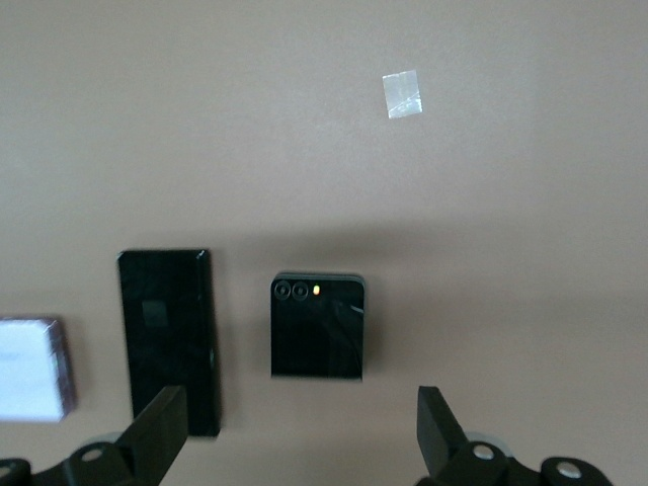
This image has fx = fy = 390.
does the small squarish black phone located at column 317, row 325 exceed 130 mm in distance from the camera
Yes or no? yes
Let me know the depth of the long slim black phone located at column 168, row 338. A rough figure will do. roughly 313 mm
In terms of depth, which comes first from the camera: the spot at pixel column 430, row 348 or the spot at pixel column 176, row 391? the spot at pixel column 176, row 391
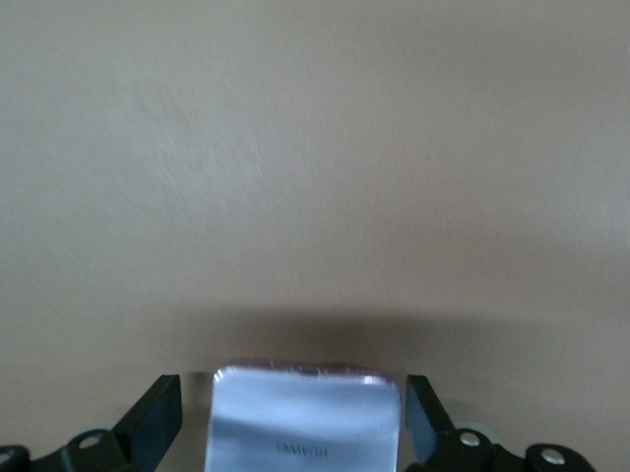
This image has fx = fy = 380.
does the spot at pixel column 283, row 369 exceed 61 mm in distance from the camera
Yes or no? yes
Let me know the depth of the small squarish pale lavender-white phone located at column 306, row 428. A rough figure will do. roughly 134 mm
